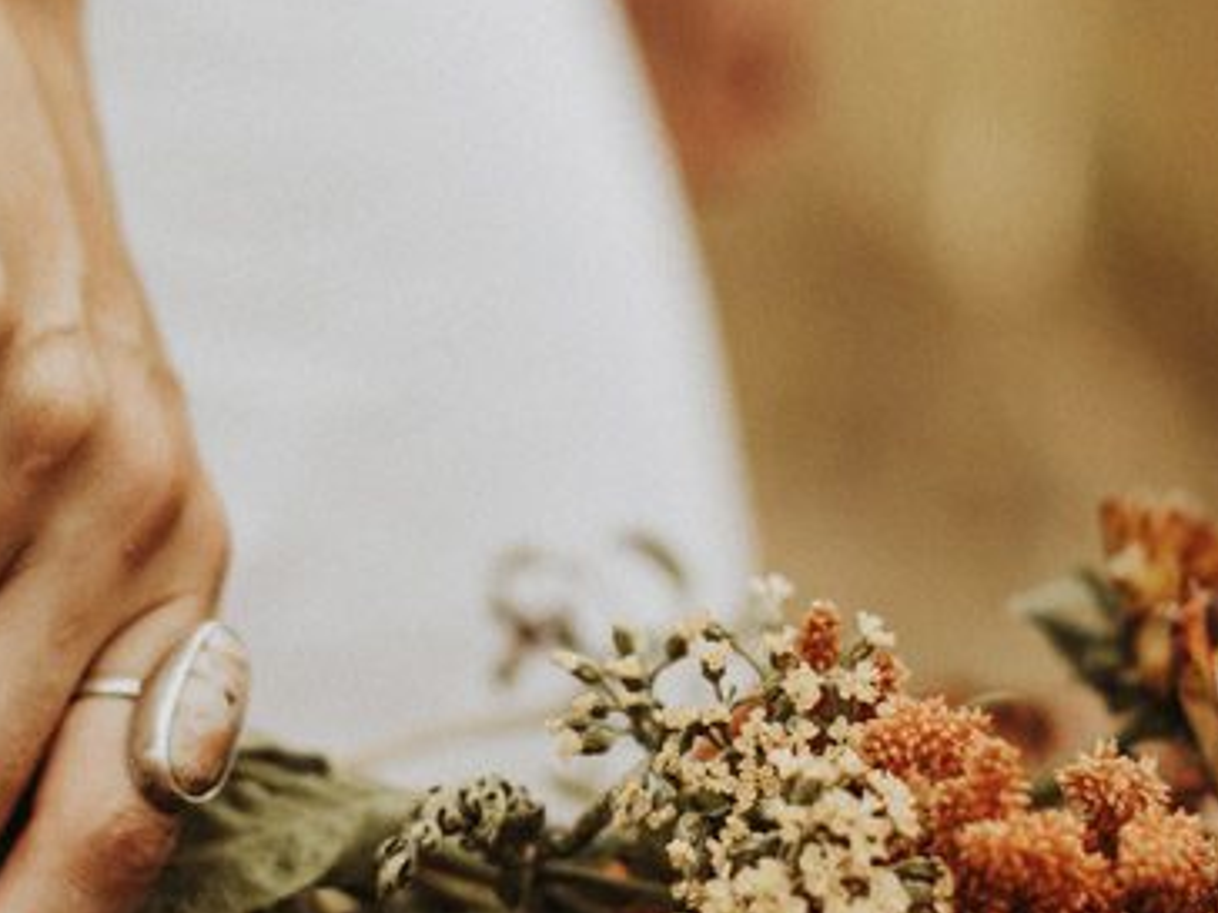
**How far is the oval stone ring near <185, 717> from where the picture was taken? [cm] No need to be exact.**
47 cm

